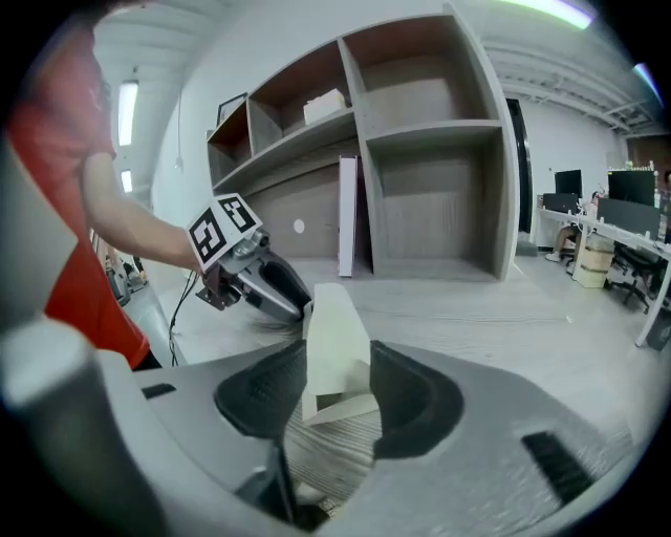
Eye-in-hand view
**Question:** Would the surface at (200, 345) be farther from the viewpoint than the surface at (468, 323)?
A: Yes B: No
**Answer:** A

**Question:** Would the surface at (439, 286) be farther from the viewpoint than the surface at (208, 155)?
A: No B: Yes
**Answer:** A

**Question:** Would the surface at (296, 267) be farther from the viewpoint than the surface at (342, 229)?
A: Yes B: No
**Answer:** A

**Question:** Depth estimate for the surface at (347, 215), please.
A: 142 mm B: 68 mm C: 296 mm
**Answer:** C

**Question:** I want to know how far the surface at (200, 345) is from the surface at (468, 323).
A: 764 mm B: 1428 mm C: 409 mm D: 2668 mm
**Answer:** C

